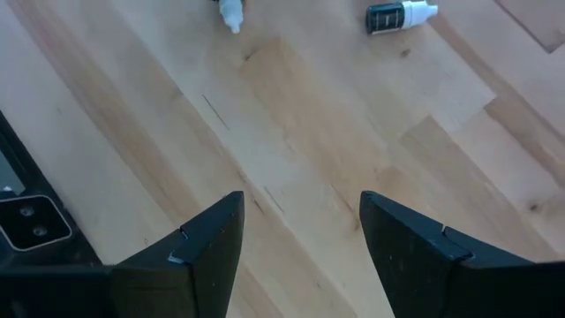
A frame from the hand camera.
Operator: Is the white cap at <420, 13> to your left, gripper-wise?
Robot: no
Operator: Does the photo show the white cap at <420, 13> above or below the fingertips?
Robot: above
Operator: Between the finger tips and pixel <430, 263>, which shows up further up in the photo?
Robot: the finger tips
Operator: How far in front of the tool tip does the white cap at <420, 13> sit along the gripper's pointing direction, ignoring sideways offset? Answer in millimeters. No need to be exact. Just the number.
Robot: 127
